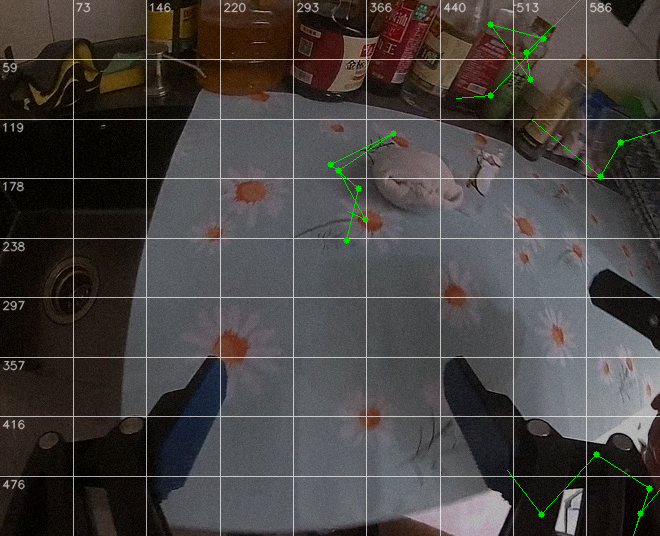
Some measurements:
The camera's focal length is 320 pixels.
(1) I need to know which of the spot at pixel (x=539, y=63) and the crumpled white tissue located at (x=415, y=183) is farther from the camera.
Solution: spot at pixel (x=539, y=63)
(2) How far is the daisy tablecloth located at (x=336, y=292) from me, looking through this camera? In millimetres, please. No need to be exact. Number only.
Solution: 241
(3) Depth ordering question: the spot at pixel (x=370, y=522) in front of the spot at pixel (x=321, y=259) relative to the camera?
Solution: Yep.
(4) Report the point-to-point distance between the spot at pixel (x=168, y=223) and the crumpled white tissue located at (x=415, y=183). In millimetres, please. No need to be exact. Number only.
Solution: 203
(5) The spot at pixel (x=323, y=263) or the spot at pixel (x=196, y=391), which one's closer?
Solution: spot at pixel (x=196, y=391)
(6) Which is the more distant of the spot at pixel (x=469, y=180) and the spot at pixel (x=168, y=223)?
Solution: spot at pixel (x=469, y=180)
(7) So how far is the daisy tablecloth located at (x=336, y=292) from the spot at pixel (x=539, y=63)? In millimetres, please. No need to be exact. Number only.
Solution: 509
